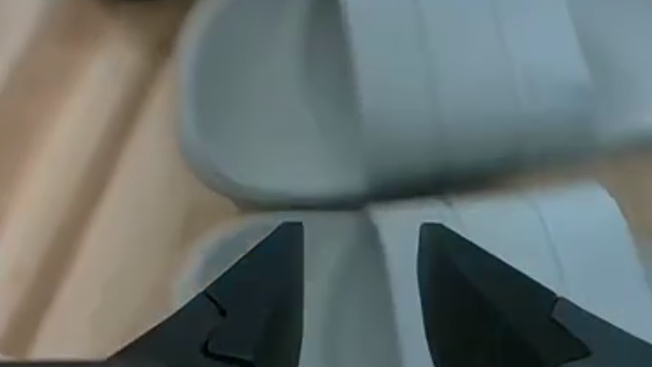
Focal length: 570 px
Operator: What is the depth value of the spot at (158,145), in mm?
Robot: 351 millimetres.
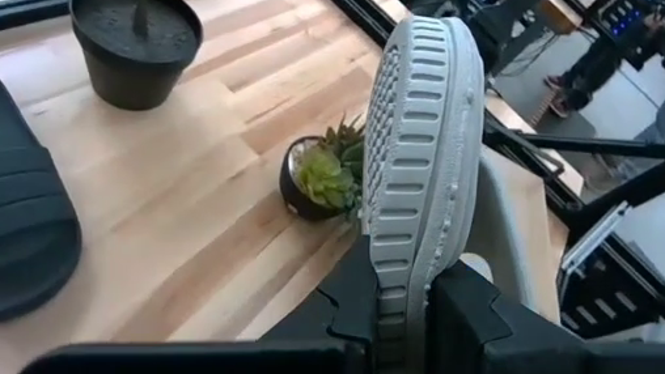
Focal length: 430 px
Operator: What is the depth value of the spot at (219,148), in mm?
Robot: 516 millimetres.
